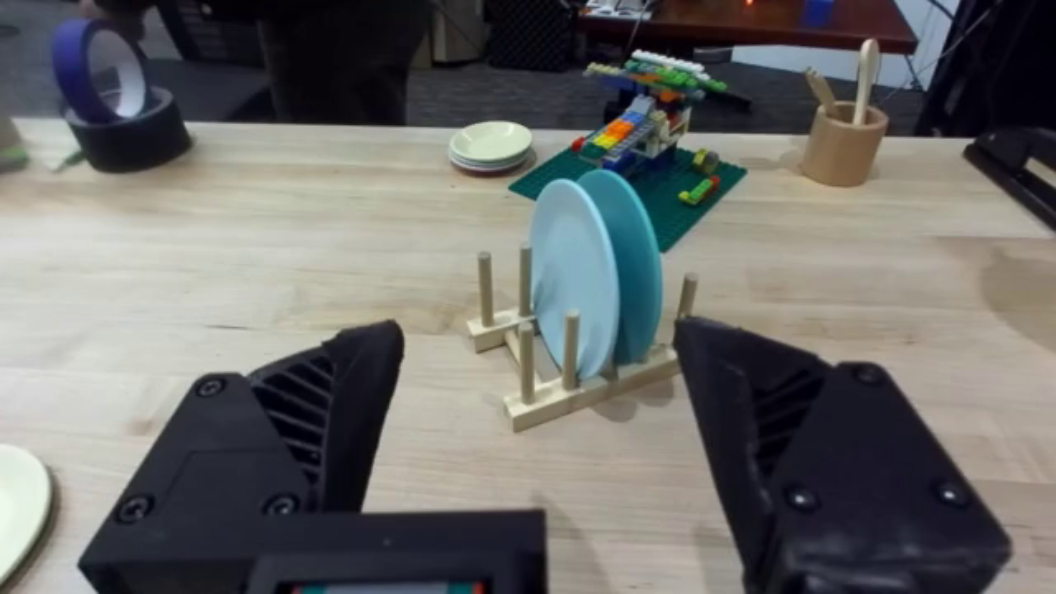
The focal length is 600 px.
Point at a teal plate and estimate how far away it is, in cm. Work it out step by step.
Location: (642, 266)
Endpoints: (608, 170), (646, 351)
Size in pixels = √((646 - 608)² + (351 - 170)²) = 185 px
Actual size ≈ 10.0 cm
Depth = focal length × actual size / size in pixels = 600 × 10.0 / 185 = 32.4 cm
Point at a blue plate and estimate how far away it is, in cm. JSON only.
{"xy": [570, 273], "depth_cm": 34.7}
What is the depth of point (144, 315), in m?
0.423
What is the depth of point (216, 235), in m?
0.498
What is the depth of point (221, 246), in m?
0.486
